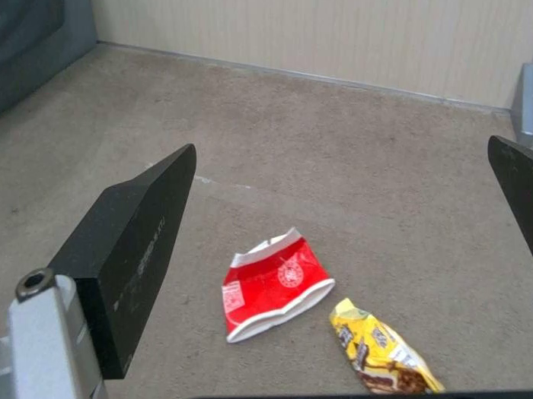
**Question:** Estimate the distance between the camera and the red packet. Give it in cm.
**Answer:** 57.1

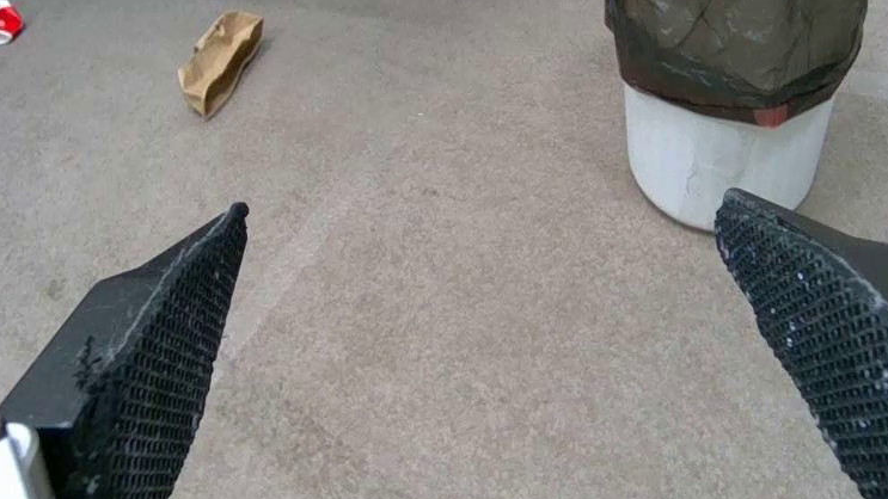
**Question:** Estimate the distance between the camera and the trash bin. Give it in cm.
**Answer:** 58.5

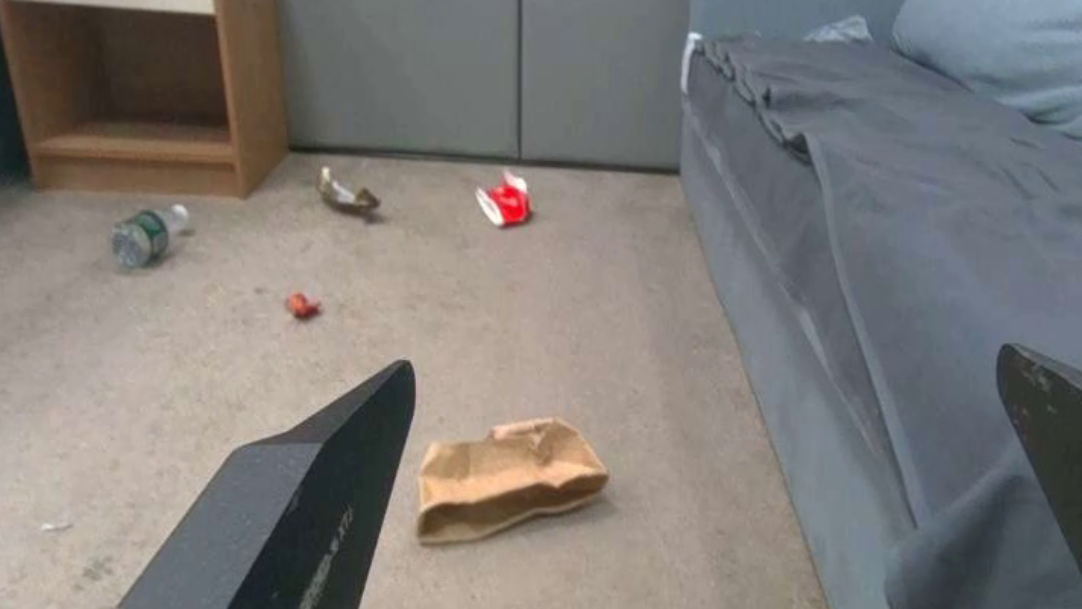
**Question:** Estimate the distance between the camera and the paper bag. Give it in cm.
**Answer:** 84.2

